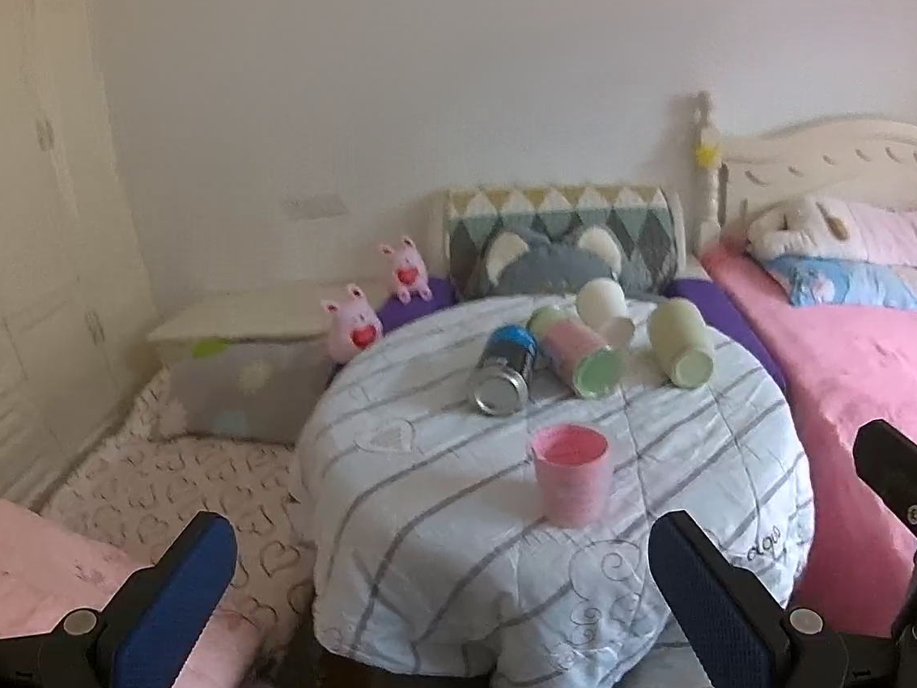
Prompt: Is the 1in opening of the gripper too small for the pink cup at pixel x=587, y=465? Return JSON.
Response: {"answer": true}

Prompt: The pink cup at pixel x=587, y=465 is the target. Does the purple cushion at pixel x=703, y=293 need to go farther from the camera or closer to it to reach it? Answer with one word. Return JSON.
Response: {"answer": "closer"}

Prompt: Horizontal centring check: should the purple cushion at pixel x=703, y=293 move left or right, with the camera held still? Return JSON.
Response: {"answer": "left"}

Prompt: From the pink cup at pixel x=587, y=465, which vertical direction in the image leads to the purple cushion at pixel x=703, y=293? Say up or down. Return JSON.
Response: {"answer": "up"}

